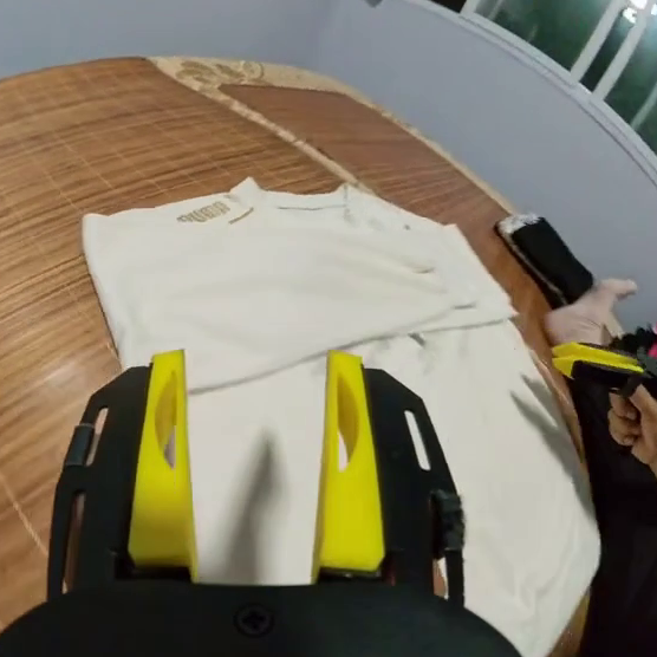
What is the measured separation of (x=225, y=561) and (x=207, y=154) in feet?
2.02

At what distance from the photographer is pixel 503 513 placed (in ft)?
1.21

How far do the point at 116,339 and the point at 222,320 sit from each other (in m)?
0.11

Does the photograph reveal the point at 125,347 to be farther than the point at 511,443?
No

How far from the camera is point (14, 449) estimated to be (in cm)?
17.8

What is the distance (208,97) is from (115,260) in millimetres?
664

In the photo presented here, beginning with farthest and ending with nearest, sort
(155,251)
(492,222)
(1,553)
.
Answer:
(492,222)
(155,251)
(1,553)

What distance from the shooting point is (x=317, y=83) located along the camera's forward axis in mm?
1193

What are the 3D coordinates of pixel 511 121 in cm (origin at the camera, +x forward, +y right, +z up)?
(138.2, 94.8, 101.4)

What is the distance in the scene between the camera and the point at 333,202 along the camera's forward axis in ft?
1.92

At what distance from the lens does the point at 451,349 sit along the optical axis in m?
0.48

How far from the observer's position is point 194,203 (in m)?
0.43

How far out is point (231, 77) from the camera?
2.903ft

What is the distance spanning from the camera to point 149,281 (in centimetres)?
31.4

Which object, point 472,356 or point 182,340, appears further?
point 472,356

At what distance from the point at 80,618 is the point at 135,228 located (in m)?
0.42

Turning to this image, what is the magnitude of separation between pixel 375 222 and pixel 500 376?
0.34 m

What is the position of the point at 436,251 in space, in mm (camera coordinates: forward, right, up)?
(642, 214, 151)

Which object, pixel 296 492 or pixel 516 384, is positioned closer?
pixel 296 492

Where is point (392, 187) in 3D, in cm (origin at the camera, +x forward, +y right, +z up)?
(76.7, 16.2, 33.3)

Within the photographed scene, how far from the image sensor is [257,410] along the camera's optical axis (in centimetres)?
30.1

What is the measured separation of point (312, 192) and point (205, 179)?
19.3 centimetres

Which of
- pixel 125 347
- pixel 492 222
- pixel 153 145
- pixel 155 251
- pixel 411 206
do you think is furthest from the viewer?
pixel 492 222
